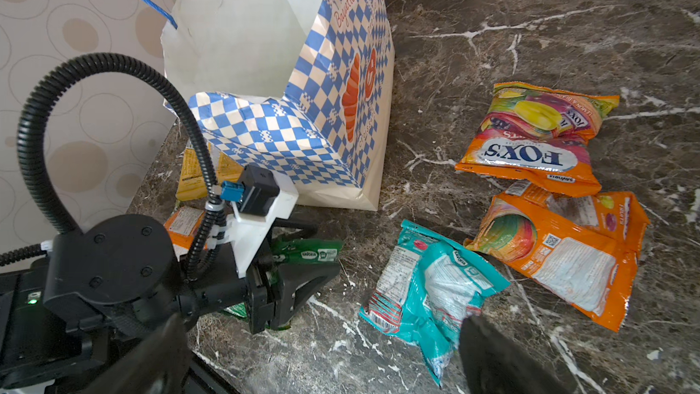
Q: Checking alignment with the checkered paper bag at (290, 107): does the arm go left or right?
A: Left, judging by the image.
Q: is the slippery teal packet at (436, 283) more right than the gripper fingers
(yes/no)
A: yes
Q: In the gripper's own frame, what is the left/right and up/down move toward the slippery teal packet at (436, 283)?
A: Shift 0.13m right and 0.17m down.
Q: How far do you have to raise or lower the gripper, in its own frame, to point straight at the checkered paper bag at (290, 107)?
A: You'd move 0.03m up.
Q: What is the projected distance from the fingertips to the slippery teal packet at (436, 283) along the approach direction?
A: Looks like 0.18m.
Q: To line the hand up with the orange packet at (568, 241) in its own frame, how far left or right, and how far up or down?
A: Go 0.24m right and 0.10m down.
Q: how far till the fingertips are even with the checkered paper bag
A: That'd be 0.14m.
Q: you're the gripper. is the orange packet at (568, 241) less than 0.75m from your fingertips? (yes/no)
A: yes
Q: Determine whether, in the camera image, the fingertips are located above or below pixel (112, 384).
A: The fingertips appear above pixel (112, 384) in the camera image.
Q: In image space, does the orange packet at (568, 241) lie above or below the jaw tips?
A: In the frame, the orange packet at (568, 241) is above the jaw tips.
